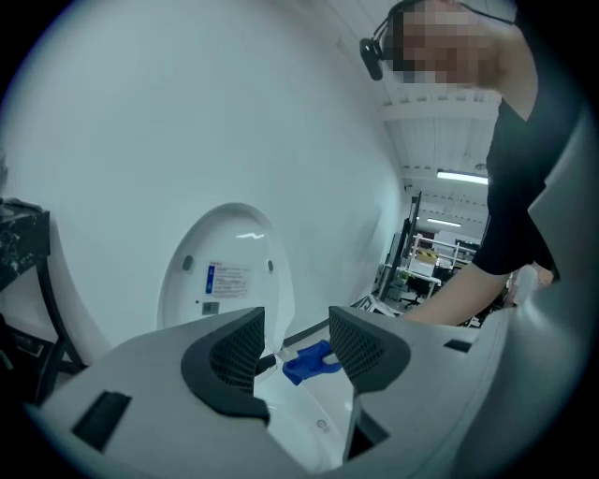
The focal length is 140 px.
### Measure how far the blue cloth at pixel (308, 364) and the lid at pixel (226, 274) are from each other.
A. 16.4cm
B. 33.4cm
B.

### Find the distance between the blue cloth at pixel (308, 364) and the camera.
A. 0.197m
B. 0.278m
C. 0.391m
B.

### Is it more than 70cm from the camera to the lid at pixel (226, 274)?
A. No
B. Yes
A.

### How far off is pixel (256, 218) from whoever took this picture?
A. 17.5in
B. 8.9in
A.

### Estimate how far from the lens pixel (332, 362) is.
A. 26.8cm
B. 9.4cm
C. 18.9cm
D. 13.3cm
A.

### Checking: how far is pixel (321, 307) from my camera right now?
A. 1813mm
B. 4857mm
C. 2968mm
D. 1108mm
D.

